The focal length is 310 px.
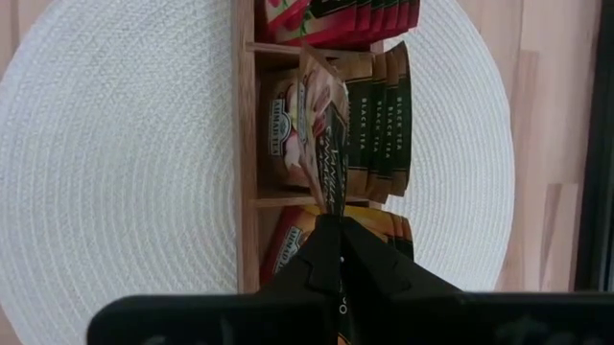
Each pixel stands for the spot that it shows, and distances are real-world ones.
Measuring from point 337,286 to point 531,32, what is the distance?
30.6 centimetres

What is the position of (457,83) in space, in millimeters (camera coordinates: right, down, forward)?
(116, -71, 243)

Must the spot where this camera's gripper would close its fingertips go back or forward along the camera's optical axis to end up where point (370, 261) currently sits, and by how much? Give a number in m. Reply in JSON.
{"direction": "back", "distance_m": 0.037}

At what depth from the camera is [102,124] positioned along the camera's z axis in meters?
0.17

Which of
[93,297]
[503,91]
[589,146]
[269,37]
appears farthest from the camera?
[589,146]

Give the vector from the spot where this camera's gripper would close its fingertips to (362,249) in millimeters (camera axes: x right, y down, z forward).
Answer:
(3, 1, -30)

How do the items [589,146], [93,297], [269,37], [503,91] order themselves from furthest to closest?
[589,146]
[503,91]
[93,297]
[269,37]

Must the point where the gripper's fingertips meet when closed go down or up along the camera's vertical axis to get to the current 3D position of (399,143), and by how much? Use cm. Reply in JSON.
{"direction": "up", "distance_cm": 3.2}

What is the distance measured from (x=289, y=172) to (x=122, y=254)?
114 millimetres

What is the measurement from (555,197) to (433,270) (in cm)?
14.4

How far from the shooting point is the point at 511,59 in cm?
25.8

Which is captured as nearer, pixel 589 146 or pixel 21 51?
pixel 21 51

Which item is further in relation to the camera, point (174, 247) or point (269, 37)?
point (174, 247)

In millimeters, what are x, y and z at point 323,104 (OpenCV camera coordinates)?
(5, -24, 106)

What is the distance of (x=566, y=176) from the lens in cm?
28.6

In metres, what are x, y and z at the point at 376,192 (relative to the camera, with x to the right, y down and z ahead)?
(0.031, 0.008, 0.144)

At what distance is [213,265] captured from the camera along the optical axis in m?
0.20

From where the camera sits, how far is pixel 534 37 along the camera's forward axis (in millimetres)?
264

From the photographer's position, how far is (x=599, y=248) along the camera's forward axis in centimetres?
28.8

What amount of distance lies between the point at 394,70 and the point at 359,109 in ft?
0.07

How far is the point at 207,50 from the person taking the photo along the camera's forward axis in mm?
188

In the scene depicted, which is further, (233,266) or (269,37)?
(233,266)

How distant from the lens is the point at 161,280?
187 mm

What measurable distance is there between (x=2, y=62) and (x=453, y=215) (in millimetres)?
302

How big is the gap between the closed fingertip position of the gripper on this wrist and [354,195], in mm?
39

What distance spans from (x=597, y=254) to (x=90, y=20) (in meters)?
0.44

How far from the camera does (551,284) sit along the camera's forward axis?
286mm
